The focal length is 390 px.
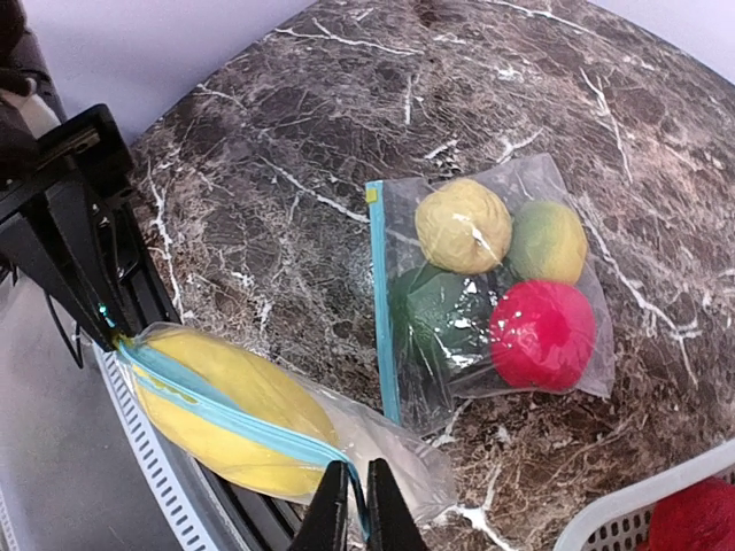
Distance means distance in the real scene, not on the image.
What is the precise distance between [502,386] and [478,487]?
0.291ft

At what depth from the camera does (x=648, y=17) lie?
1.226 feet

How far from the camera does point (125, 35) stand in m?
0.460

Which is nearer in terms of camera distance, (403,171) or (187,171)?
(403,171)

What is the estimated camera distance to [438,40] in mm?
448

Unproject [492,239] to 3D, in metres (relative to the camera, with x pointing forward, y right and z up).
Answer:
(0.259, 0.093, 0.025)

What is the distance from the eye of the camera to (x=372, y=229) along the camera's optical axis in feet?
1.092

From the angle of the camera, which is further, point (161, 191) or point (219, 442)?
point (161, 191)

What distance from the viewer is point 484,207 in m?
0.257

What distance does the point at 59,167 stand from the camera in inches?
5.26

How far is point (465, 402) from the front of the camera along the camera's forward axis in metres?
0.281

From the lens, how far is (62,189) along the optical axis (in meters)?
0.133

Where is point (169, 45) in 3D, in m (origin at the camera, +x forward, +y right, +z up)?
(0.516, -0.305, 0.376)

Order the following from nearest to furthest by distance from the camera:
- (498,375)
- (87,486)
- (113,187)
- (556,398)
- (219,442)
(219,442) < (113,187) < (498,375) < (556,398) < (87,486)

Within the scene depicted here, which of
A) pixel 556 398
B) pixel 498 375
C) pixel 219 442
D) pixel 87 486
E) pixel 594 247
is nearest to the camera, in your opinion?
pixel 219 442

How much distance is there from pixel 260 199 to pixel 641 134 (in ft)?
1.379

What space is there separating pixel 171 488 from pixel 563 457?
345 mm

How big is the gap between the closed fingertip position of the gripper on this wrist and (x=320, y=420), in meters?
0.037

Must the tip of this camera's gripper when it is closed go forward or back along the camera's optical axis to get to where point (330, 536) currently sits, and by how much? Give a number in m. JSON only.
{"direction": "back", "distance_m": 0.032}

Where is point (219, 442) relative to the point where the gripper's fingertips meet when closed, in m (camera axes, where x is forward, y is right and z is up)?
(0.035, -0.050, -0.008)

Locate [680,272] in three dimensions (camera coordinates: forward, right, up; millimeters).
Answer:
(264, 282, 3)

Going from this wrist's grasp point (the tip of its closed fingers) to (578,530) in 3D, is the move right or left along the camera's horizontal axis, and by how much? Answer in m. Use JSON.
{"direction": "right", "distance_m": 0.107}

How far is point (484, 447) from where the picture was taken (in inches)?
10.41

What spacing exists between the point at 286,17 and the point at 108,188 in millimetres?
570

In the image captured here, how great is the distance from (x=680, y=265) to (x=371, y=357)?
287 millimetres

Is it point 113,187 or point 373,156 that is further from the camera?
point 373,156

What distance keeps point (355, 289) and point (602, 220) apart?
0.761 feet
